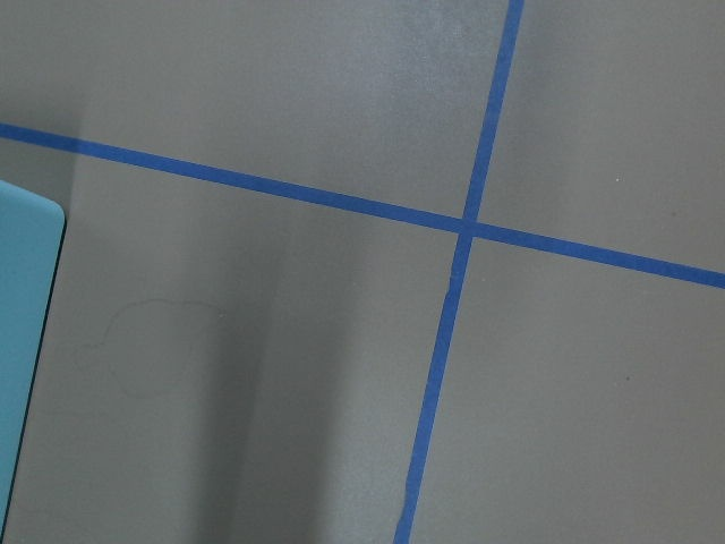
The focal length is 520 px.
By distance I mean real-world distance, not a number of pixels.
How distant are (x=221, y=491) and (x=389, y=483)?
0.120 metres

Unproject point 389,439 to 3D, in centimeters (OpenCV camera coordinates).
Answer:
(1.9, 12.0, 37.0)

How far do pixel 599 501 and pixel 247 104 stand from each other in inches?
14.76

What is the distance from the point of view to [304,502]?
37.1 cm

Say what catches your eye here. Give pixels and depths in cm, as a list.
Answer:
- bin (22, 339): 34.5 cm

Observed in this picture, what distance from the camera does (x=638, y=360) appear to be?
365mm

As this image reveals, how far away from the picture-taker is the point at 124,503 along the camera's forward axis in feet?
1.228

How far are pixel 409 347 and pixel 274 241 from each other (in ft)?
0.399

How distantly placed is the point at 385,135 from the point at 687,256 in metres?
0.228

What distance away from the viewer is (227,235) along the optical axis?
37.5cm

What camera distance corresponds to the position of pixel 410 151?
0.371m

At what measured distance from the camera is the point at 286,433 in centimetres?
37.2

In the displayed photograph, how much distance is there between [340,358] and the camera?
0.371 metres

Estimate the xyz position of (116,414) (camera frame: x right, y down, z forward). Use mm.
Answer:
(-178, 104, 376)

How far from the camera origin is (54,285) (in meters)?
0.377
